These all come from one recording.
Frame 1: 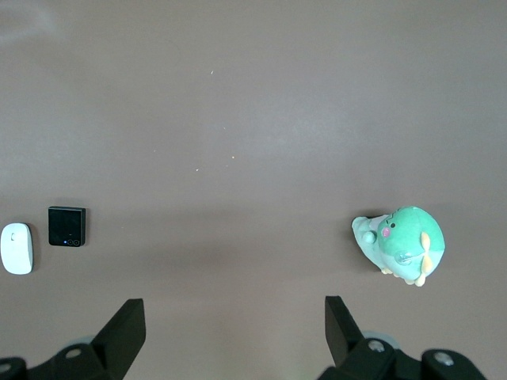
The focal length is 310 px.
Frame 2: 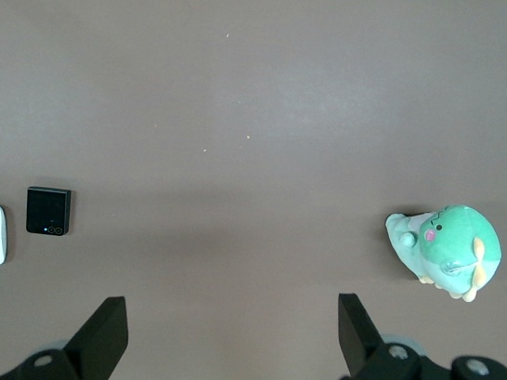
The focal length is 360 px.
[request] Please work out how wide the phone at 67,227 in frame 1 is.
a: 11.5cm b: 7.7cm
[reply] b
